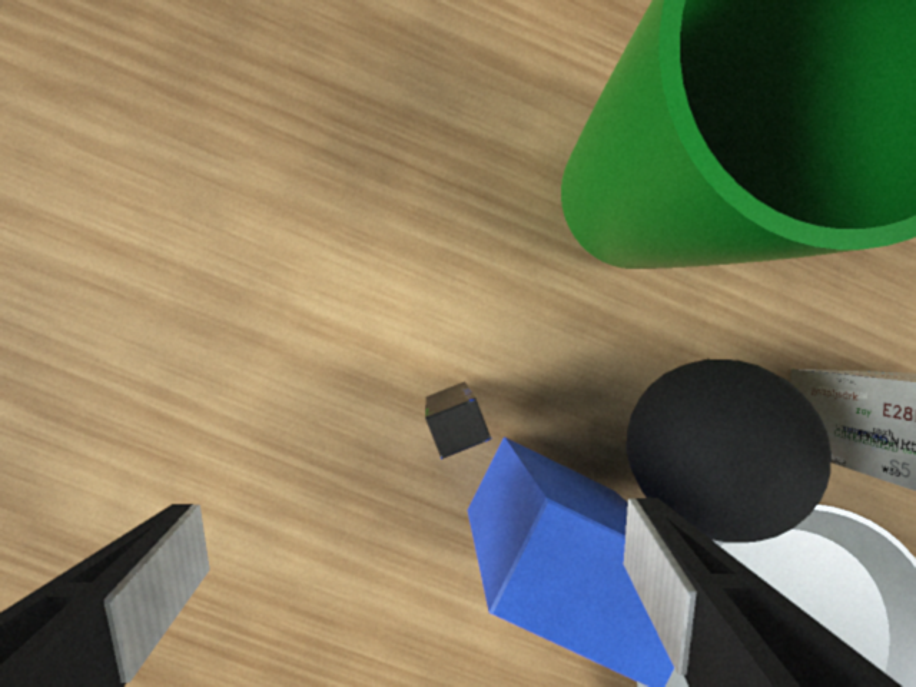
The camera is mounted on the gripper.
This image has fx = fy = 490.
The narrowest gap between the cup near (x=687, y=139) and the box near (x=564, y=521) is 79 mm.
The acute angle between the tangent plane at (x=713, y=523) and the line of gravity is 40 deg.
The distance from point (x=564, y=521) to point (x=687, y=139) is 99 mm.
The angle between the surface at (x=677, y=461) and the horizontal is 52 deg.
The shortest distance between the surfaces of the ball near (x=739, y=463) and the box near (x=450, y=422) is 55 mm.
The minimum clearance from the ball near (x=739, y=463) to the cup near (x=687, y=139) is 35 mm.
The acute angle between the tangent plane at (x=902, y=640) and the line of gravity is 54 deg.
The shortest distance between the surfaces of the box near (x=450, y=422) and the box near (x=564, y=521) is 16 mm.
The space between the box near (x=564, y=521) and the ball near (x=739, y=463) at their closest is 5 mm.
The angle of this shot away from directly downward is 4 deg.
